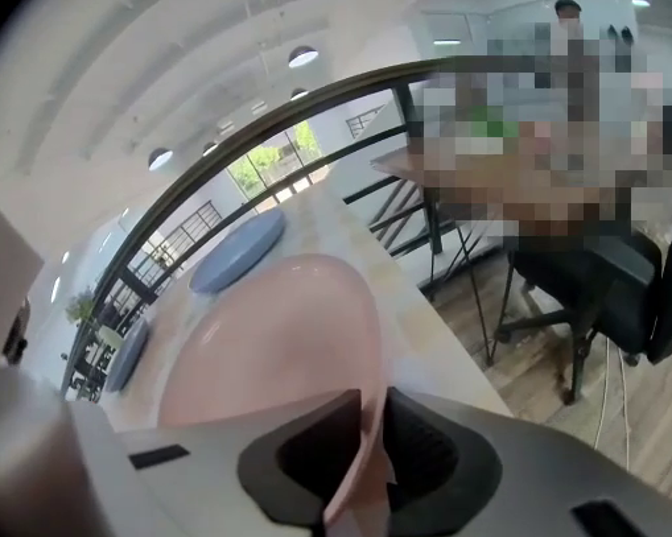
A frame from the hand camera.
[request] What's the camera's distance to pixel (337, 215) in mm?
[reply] 349 millimetres.
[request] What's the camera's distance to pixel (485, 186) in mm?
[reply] 244 millimetres.
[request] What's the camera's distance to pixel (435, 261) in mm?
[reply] 1064 millimetres.
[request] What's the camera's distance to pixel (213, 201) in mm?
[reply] 7391 millimetres.
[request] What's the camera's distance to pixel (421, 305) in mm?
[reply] 145 millimetres.
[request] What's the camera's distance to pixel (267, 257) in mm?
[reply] 358 millimetres.
